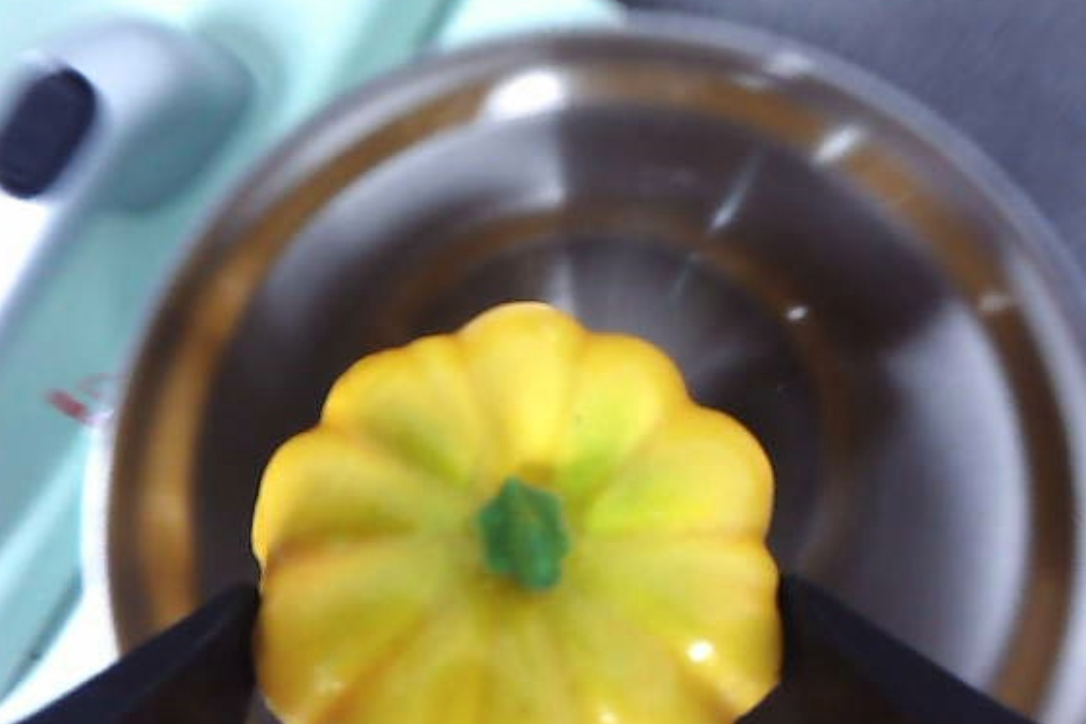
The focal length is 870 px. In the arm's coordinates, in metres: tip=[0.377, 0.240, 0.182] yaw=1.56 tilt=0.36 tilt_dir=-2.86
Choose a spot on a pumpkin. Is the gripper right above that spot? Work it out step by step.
Pumpkin: at (519, 587)
Where the gripper would land: (521, 609)
Gap right in the image ≈ 0.002 m
Gap up in the image ≈ 0.008 m
Image right, in the arm's axes = (cos(yaw), sin(yaw)) = (cos(1.56), sin(1.56)) = (0.011, 1.000)
Image up, in the arm's axes = (-sin(yaw), cos(yaw)) = (-1.000, 0.011)
Move = gap right * image right + gap up * image up = 0.002 * (0.011, 1.000) + 0.008 * (-1.000, 0.011) = (-0.008, 0.002) m
Goal = tip + move = (0.377, 0.240) + (-0.008, 0.002) = (0.369, 0.242) m
Distance to move = sqrt((-0.008)^2 + 0.002^2) = 0.008 m
Lined up (within 0.02 m)? 0.008 < 0.02, so yes
